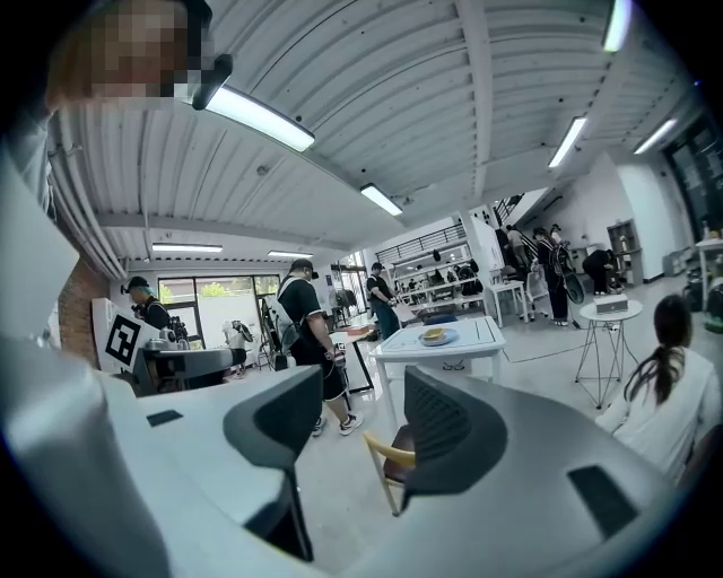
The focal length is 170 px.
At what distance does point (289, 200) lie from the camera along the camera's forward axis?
2.417 metres

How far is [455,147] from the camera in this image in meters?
1.836

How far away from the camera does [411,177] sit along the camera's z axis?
2.505 metres

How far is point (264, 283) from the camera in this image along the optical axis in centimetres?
487.5

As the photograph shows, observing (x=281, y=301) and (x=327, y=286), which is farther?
(x=327, y=286)

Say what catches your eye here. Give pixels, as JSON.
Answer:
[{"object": "chair", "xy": [385, 453]}]

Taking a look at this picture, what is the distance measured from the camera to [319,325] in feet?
3.800

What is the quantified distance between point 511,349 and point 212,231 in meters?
4.821

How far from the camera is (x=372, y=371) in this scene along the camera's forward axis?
8.020 feet

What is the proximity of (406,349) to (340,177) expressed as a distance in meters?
2.116

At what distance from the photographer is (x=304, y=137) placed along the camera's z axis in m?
1.087

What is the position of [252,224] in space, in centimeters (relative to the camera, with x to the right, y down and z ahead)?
(-202.5, -114.3, 271.2)

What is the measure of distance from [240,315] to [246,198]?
352.0cm

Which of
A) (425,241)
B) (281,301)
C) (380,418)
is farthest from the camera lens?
(425,241)

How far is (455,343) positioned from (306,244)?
153.19 inches

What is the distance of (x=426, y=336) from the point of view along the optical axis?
3.306 feet

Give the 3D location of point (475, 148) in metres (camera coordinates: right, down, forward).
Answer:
(1.654, -2.043, 1.840)

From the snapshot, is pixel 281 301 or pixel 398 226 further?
pixel 398 226
